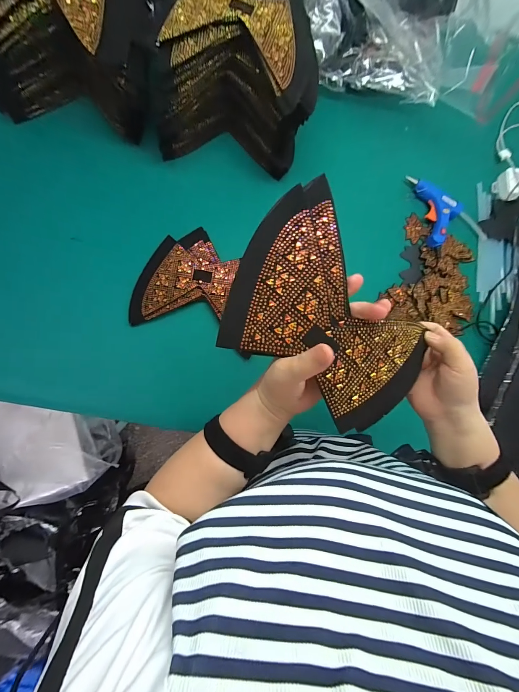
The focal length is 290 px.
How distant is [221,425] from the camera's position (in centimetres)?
29.4

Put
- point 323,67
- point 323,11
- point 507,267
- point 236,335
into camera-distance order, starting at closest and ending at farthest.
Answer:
point 236,335 → point 323,11 → point 323,67 → point 507,267

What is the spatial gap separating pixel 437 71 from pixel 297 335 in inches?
24.29

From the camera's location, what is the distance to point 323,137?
0.625 metres

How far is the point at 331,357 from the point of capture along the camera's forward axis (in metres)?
0.215

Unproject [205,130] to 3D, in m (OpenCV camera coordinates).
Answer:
(-0.095, -0.378, 0.503)

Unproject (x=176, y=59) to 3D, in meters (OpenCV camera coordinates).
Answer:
(-0.109, -0.379, 0.380)

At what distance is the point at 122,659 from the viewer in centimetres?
15.2

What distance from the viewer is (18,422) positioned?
0.687 metres

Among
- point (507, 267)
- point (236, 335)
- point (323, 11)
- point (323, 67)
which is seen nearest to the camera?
point (236, 335)

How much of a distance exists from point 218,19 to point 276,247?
0.368m

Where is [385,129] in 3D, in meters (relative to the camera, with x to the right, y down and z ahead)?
(0.253, -0.435, 0.579)

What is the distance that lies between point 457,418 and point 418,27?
0.619 m

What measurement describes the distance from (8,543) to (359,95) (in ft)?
4.297

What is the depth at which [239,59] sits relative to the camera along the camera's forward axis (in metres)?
0.410

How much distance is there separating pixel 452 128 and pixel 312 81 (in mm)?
410

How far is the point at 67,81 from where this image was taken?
0.501 meters

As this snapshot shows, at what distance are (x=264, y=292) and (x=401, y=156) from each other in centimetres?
52.4

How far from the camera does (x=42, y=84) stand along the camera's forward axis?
48.5 centimetres

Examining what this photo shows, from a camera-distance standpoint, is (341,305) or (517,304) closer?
(341,305)

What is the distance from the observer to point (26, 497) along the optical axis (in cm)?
73.1

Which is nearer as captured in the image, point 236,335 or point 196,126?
point 236,335

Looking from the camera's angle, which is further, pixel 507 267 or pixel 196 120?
pixel 507 267
